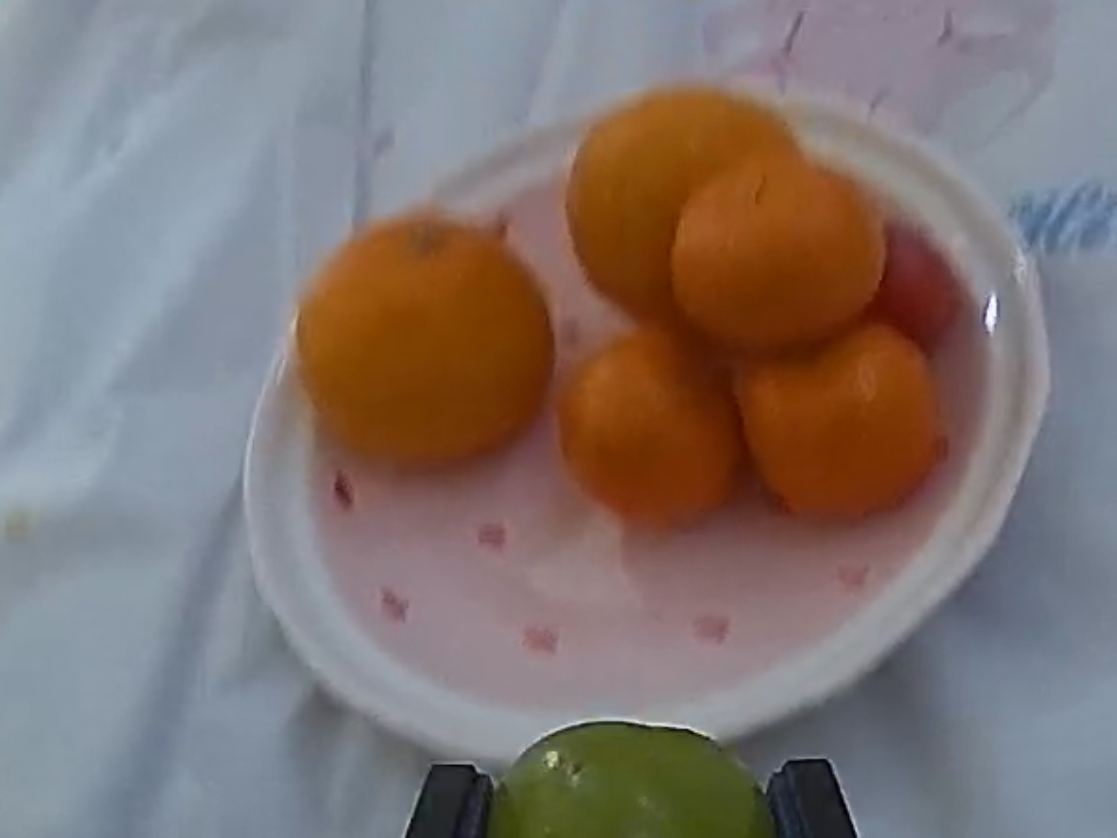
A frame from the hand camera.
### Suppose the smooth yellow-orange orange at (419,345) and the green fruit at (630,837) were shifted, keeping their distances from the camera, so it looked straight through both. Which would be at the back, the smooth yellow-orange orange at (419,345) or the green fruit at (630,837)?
the smooth yellow-orange orange

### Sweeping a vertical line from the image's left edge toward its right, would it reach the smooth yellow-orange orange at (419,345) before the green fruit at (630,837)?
yes

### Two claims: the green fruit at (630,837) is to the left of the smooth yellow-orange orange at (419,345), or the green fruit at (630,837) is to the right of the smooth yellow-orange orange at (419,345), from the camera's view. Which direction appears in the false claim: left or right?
left

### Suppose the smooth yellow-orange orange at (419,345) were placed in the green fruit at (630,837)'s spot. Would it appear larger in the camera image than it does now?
yes

